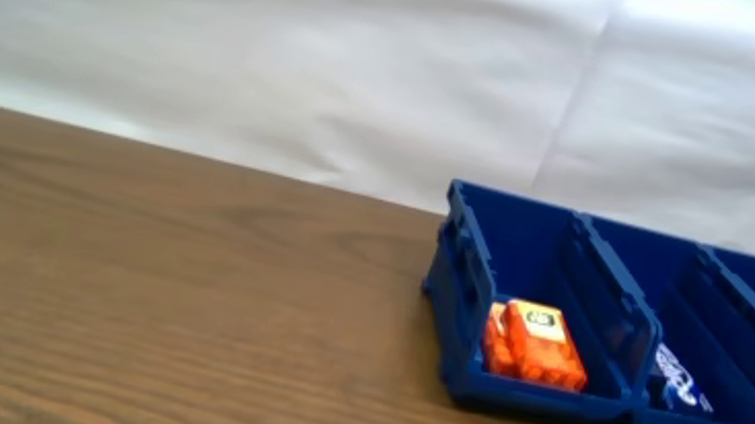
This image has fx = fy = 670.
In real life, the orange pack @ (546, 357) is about 2.1 inches long.
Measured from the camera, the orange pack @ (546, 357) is 15.0 inches away.
